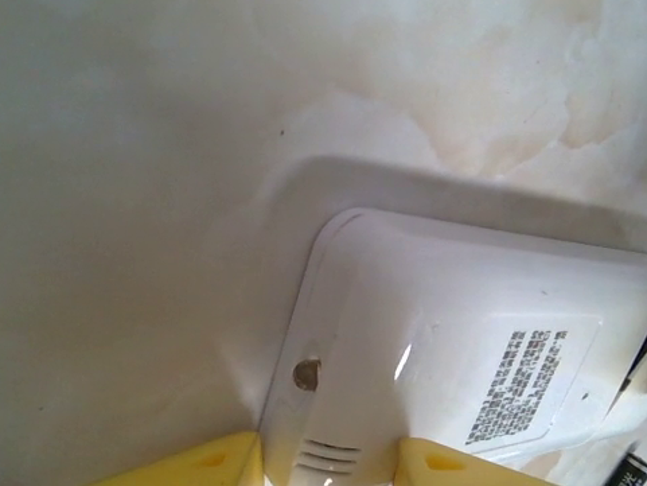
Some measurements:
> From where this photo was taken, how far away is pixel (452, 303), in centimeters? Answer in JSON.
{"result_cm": 8.2}
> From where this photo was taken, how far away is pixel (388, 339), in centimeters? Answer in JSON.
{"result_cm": 7.9}
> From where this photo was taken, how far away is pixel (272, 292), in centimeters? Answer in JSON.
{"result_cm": 8.4}
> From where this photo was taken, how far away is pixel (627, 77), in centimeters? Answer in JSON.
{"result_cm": 11.6}
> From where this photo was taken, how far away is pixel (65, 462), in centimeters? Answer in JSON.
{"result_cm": 7.5}
